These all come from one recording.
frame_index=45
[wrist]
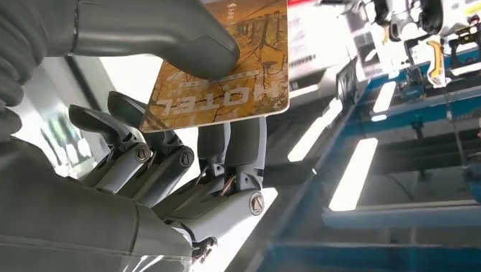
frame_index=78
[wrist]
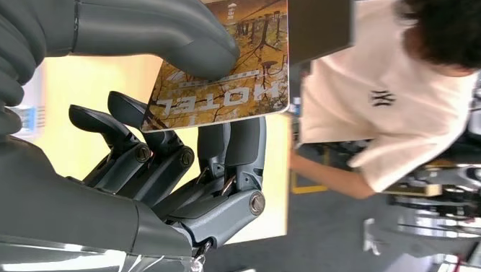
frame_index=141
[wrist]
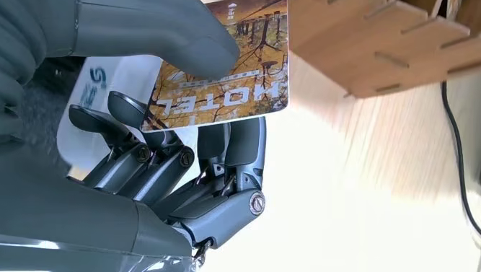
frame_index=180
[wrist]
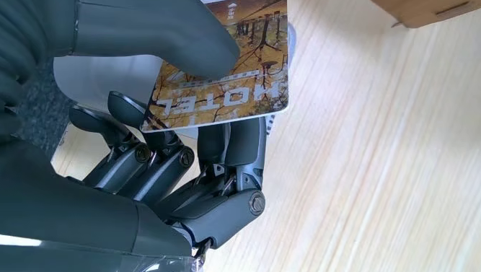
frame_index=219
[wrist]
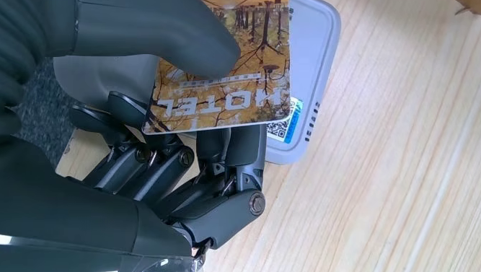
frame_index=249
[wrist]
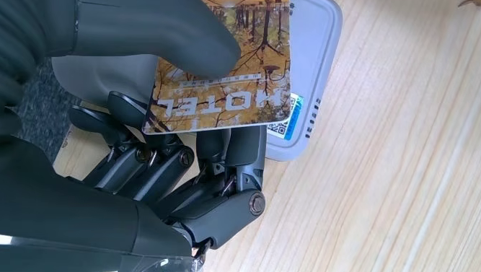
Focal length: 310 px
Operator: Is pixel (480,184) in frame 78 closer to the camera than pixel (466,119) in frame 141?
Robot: No
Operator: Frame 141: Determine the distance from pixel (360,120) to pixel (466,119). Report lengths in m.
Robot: 0.16
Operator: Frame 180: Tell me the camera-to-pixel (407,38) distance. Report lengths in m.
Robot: 0.27
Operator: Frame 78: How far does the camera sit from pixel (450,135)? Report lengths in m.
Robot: 0.83
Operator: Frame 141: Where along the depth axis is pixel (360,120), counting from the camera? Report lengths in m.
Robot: 0.32
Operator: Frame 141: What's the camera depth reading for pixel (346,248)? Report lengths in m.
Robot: 0.30
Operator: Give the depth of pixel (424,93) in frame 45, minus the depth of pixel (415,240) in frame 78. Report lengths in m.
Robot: 0.93
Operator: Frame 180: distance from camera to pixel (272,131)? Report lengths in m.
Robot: 0.23
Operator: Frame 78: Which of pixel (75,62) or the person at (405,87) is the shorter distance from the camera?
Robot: pixel (75,62)
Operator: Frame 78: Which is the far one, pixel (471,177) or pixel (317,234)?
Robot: pixel (317,234)
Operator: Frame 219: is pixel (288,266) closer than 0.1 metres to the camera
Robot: No
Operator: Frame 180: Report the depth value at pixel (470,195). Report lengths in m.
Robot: 0.30
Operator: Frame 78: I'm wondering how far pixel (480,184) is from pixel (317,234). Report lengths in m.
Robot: 1.20
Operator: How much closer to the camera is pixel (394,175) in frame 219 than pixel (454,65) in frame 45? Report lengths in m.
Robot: 1.51
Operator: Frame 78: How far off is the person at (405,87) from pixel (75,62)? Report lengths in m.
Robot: 0.80
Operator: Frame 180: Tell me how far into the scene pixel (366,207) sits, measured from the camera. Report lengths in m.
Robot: 0.26
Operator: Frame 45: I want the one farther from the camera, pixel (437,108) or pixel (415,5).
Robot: pixel (437,108)
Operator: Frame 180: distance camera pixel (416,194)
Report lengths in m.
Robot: 0.28
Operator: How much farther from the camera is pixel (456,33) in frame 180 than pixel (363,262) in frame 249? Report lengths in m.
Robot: 0.07
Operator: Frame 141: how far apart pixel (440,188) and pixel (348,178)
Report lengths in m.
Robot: 0.14
